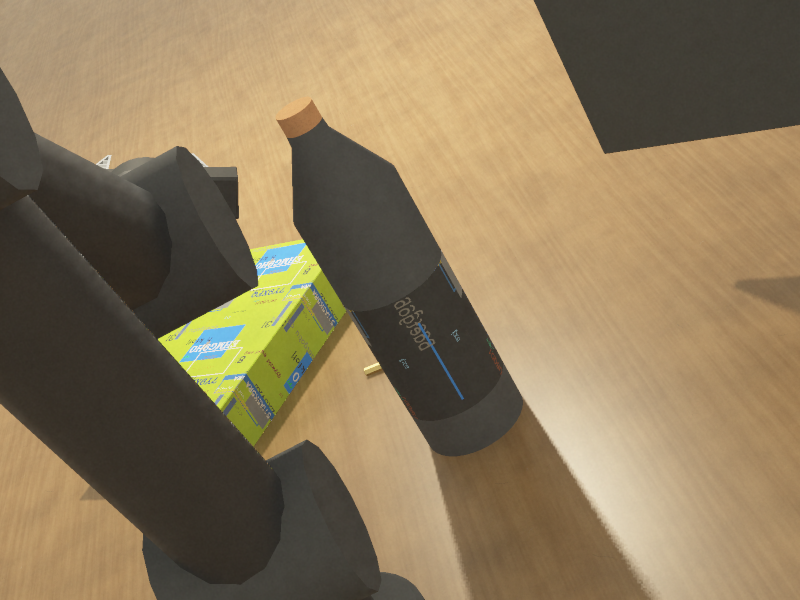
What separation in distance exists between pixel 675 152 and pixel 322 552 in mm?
670

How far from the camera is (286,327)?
1.259m

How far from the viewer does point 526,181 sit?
138.3 centimetres

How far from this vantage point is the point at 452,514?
98.3 centimetres

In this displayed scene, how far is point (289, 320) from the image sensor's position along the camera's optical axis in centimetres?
126.4

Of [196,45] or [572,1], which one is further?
[196,45]

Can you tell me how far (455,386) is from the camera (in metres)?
1.003

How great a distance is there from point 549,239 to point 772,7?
380 mm

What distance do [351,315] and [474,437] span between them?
142 mm

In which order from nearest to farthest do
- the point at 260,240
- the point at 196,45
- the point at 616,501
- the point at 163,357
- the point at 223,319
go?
the point at 163,357 < the point at 616,501 < the point at 223,319 < the point at 260,240 < the point at 196,45

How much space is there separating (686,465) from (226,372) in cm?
49.3

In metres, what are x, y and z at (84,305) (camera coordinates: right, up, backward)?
(-0.155, -0.003, -0.630)

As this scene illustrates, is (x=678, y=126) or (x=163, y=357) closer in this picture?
(x=163, y=357)

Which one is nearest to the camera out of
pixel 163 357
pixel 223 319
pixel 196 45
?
pixel 163 357

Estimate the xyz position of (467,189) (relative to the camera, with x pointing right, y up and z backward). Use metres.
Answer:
(0.076, 0.124, -1.437)

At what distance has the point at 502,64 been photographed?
1.695m

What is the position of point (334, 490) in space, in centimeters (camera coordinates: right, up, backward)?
(-4.3, -12.4, -83.6)

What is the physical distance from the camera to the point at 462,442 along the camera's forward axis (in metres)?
1.030

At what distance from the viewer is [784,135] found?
120.5cm

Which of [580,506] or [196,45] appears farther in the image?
[196,45]

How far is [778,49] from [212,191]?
0.432 metres

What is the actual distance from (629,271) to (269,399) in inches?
14.25

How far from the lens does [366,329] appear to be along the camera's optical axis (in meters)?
0.988
